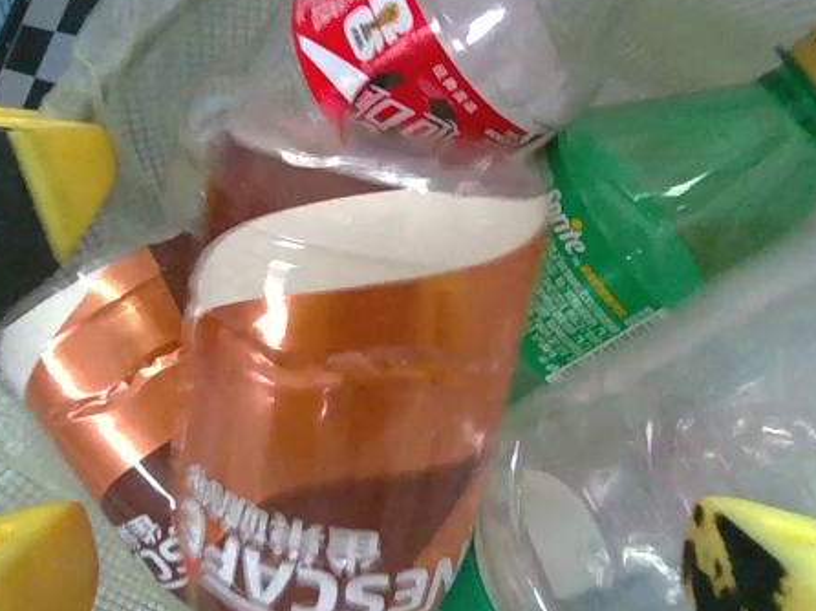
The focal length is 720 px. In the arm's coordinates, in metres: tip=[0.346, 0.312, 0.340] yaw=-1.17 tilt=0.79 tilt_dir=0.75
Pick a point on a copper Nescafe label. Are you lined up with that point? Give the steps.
Copper Nescafe label: pixel (348, 449)
Where the gripper would land if it went straight down: (441, 524)
Offset right in the picture ≈ -0.012 m
Offset up in the picture ≈ 0.012 m
Picture right, in the arm's axes = (cos(yaw), sin(yaw)) = (cos(-1.17), sin(-1.17)) = (0.390, -0.921)
Picture up, in the arm's axes = (-sin(yaw), cos(yaw)) = (0.921, 0.390)
Move = offset right × picture right + offset up × picture up = -0.012 × (0.390, -0.921) + 0.012 × (0.921, 0.390) = (0.006, 0.016) m
Target = tip + move = (0.346, 0.312) + (0.006, 0.016) = (0.352, 0.328) m
Distance to move = √(0.006² + 0.016²) = 0.017 m
Lined up (within 0.02 m)? 0.017 < 0.02, so yes
